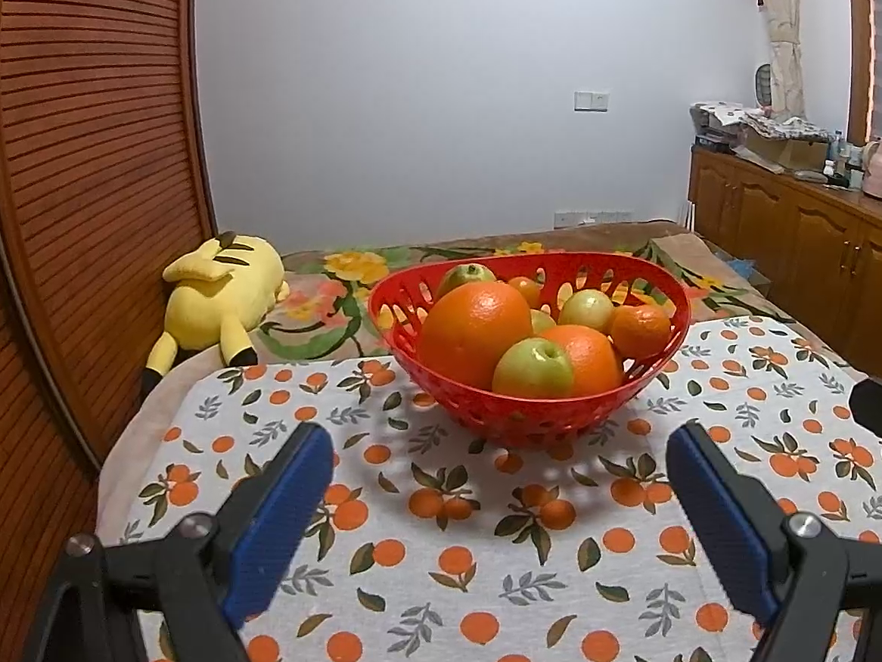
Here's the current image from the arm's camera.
Suppose the green apple located at 533,371 and the yellow plush toy located at 231,281 were aligned directly in front of the lens, one behind the other. Which would be hidden, the green apple located at 533,371 or the yellow plush toy located at 231,281? Answer: the yellow plush toy
If this photo were printed on clear film and viewed from the front, would the large orange located at 474,322 be on the right or left of the yellow plush toy located at 231,281? Answer: right
Hooking the yellow plush toy located at 231,281 and towing it rightward across the picture would take it which way, toward the centre or away from the centre? Answer: toward the centre
